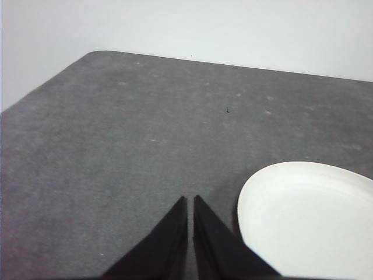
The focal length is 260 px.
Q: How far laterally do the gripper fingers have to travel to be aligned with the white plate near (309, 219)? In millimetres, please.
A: right 126 millimetres
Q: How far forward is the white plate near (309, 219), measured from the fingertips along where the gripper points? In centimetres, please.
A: 13.2 centimetres
